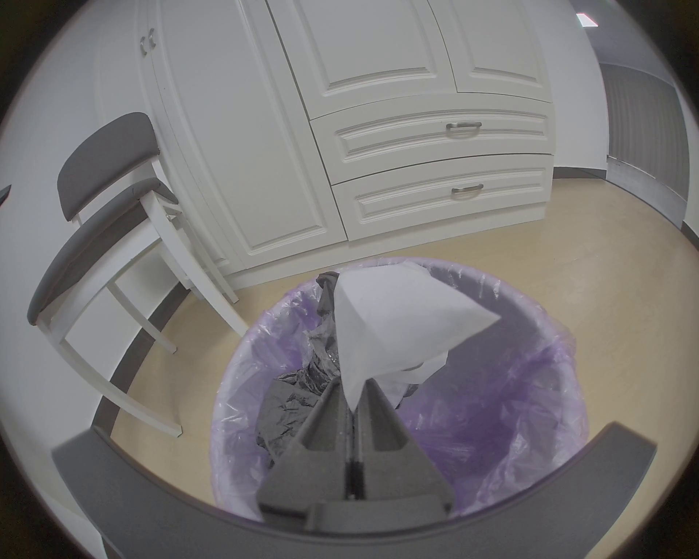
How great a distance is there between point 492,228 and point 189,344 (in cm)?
118.0

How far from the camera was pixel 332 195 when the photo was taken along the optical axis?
508 millimetres

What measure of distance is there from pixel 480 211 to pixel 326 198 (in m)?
0.498

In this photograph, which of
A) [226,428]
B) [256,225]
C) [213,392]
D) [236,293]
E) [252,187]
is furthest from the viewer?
[236,293]

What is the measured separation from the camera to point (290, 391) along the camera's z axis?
0.336 feet

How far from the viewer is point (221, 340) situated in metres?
0.514

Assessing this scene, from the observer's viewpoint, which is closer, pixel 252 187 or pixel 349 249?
pixel 252 187

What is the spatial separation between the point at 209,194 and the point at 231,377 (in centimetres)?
60.5

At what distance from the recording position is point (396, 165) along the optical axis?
1.483 ft

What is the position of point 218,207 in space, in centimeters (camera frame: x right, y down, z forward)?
(-41.9, -23.1, 50.7)

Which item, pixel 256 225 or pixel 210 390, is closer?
pixel 210 390

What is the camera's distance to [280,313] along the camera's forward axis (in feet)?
0.548

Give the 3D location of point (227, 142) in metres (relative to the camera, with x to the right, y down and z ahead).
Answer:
(-0.338, -0.380, 0.392)

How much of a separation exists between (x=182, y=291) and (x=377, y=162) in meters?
1.162

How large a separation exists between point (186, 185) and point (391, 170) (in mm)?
641

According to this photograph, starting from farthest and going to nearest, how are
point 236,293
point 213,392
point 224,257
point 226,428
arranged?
point 236,293
point 224,257
point 213,392
point 226,428

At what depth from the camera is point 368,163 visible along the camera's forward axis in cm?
45.2

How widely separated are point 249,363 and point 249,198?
525 mm

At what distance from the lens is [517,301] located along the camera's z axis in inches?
4.00

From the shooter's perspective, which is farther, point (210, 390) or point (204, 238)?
point (204, 238)

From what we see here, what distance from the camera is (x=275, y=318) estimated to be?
165 millimetres

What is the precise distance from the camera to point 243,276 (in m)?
0.690

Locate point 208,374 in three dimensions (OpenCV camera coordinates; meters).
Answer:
(-0.395, 0.264, 0.417)
